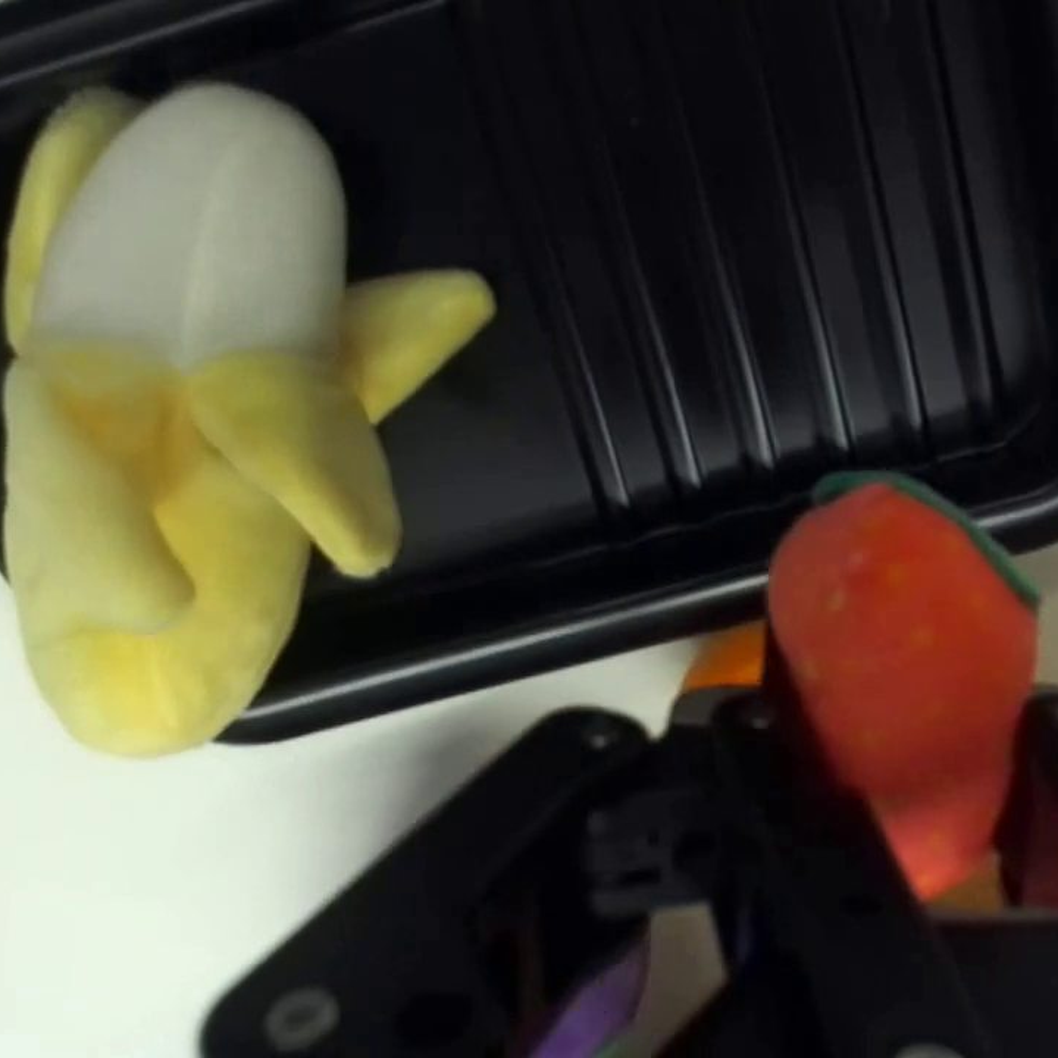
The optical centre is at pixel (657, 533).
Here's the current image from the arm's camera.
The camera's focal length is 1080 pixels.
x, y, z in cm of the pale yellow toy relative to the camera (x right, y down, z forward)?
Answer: (-8.0, -2.8, 19.5)
